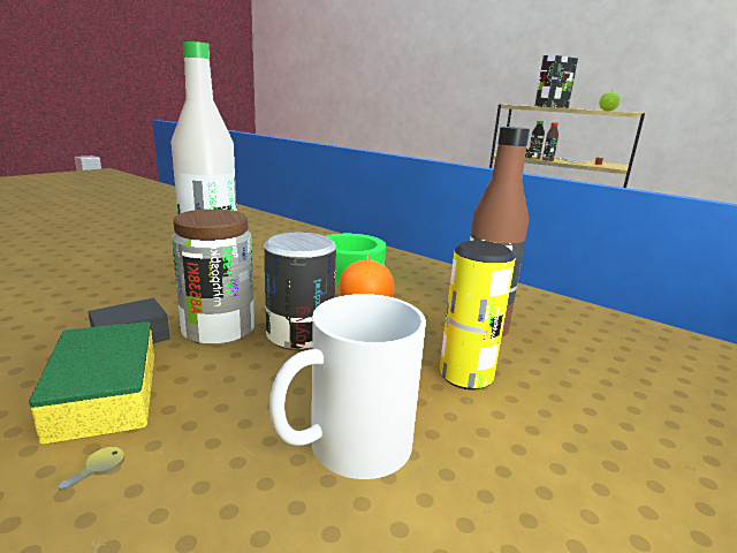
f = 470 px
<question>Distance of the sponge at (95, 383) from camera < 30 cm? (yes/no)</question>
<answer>no</answer>
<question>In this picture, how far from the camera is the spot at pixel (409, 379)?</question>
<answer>I'd say 32.2 cm.</answer>
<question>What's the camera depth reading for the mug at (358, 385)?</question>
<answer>It's roughly 30.9 cm from the lens.</answer>
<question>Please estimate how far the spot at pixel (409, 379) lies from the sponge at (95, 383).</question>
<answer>Close to 23.9 cm.</answer>
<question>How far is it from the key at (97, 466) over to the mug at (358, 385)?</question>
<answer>It's about 19.5 cm.</answer>
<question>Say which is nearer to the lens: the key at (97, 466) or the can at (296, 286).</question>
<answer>That would be the key.</answer>
